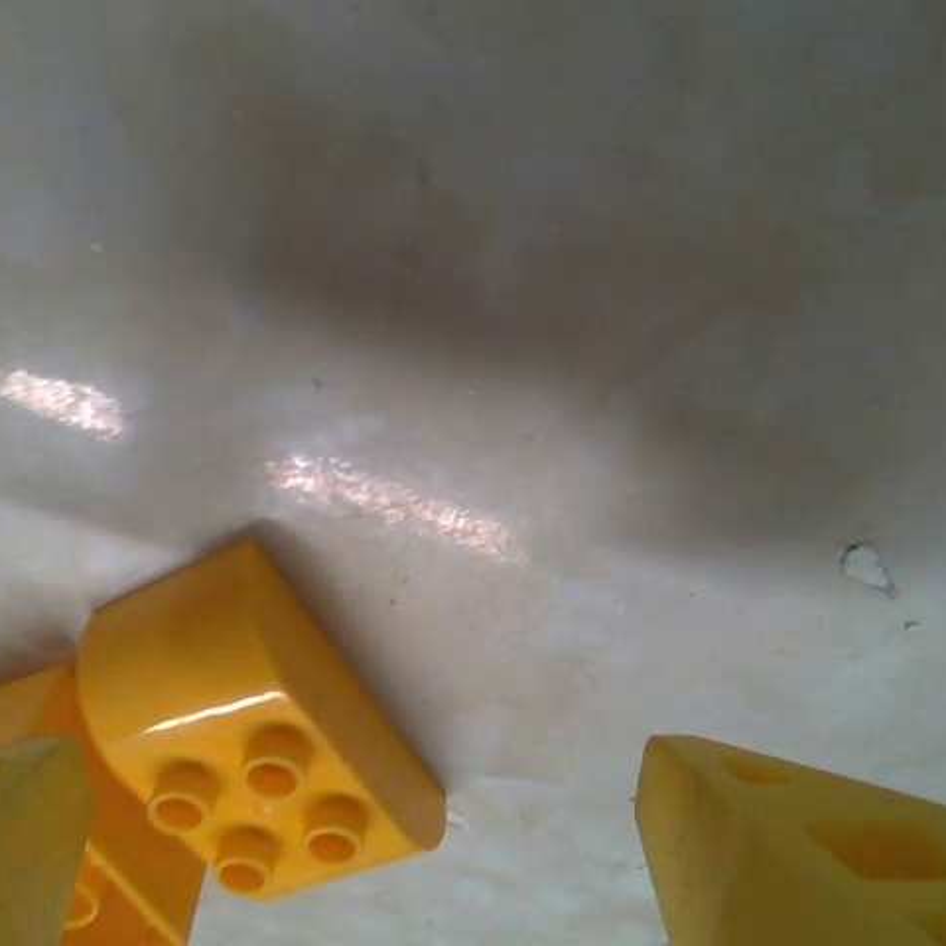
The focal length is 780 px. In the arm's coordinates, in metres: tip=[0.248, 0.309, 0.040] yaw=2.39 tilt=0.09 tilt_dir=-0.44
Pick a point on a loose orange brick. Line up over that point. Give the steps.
Loose orange brick: at (257, 736)
Spot straight below the gripper: (378, 618)
Gap right in the image: about -0.016 m
Gap up in the image: about -0.007 m
Image right, in the arm's axes = (cos(yaw), sin(yaw)) = (cos(2.39), sin(2.39)) = (-0.731, 0.683)
Image up, in the arm's axes = (-sin(yaw), cos(yaw)) = (-0.683, -0.731)
Move = gap right * image right + gap up * image up = -0.016 * (-0.731, 0.683) + (-0.007) * (-0.683, -0.731) = (0.016, -0.006) m
New position = tip + move = (0.248, 0.309) + (0.016, -0.006) = (0.264, 0.303) m
Distance to move = sqrt(0.016^2 + (-0.006)^2) = 0.017 m
Already lined up (within 0.02 m)? 0.017 < 0.02, so yes
